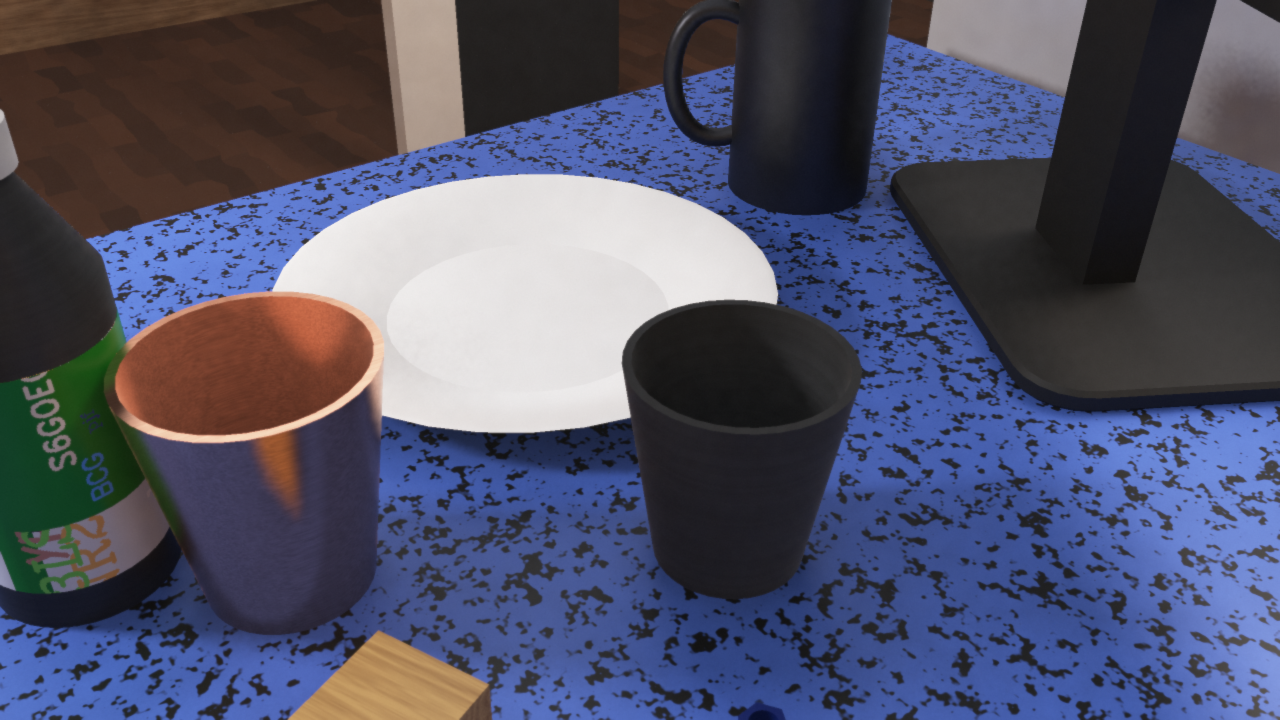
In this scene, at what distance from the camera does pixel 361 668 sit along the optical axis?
11.92 inches

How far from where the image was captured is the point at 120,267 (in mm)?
548

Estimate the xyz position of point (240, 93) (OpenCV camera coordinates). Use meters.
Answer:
(-0.885, -0.590, 2.580)

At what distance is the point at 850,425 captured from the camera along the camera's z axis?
1.487ft

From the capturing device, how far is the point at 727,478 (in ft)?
1.11

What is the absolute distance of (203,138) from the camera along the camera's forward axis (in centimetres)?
237.4

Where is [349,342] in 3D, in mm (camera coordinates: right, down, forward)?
(-90, -5, 363)

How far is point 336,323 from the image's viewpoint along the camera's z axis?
0.36 meters

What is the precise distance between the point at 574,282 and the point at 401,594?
0.20 m

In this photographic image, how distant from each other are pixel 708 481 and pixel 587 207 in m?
0.27

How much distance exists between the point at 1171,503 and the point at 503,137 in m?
0.42

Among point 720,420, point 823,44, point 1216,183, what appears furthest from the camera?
point 1216,183

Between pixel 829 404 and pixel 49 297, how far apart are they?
228 mm

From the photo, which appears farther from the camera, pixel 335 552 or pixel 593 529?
pixel 593 529

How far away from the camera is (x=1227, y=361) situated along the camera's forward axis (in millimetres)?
476

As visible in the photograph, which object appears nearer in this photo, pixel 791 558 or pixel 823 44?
pixel 791 558

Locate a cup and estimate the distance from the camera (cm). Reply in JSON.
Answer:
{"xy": [272, 489], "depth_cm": 31.9}

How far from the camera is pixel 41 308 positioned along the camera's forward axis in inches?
12.20
